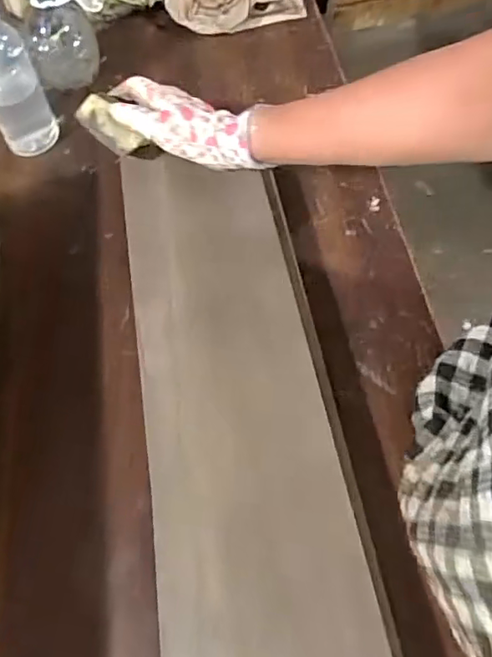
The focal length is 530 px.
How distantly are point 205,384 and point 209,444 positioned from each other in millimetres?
46

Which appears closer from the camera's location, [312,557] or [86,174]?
[312,557]

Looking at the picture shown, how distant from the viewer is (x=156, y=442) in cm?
41.1

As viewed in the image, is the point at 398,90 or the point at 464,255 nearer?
the point at 398,90

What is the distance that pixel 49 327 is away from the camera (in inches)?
20.57

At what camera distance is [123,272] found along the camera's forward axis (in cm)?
52.7

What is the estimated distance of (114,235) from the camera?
548 mm

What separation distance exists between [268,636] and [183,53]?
65.2 cm

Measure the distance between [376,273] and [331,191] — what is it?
0.331 feet

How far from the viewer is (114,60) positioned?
0.682 metres

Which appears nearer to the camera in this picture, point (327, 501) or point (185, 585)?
point (185, 585)

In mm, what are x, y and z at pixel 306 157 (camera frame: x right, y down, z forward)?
(47, -147, 457)

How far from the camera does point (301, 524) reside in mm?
407

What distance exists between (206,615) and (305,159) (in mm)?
355

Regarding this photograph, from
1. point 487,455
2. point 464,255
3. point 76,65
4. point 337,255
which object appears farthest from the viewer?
point 464,255

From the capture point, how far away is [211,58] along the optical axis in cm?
67.3

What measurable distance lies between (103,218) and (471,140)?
35.3cm

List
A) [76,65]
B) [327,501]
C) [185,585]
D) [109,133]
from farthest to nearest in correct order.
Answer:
[76,65], [109,133], [327,501], [185,585]

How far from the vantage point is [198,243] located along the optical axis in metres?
0.489

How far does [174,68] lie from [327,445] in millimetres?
521

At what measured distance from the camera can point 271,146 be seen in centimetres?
45.5

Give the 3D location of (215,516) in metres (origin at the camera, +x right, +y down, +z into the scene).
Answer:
(-0.026, 0.134, 0.400)

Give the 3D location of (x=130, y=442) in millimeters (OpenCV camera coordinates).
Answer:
(-103, 96, 458)
